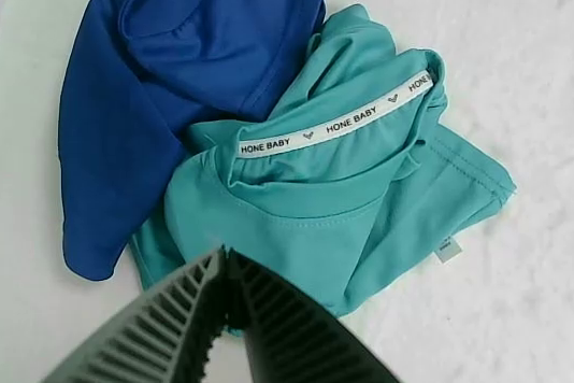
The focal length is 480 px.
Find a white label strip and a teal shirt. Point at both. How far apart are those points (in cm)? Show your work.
White label strip: at (345, 124), depth ~ 25.8 cm
Teal shirt: at (338, 193), depth ~ 25.8 cm
Difference in the image plane ~ 3.7 cm
Depth difference = 25.8 - 25.8 = 0.0 cm
Straight-line distance = sqrt(difference in the image plane**2 + depth difference**2) = sqrt(3.7**2 + 0.0**2) = 3.7 cm
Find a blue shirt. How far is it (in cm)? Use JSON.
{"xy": [200, 34], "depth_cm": 30.7}
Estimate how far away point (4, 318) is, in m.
0.35
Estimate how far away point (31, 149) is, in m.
0.37
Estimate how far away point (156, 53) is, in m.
0.30
